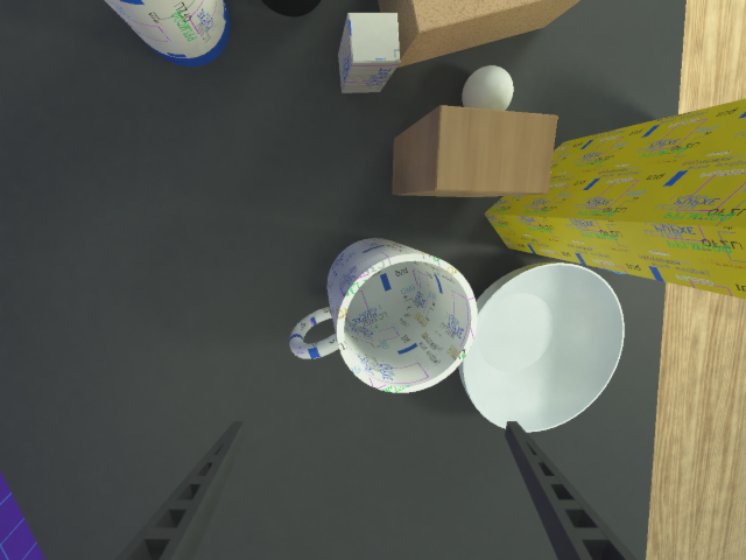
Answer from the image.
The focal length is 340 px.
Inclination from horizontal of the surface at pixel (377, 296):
0°
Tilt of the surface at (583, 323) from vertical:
48°
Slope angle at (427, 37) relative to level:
90°
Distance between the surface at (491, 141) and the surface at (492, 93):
88mm
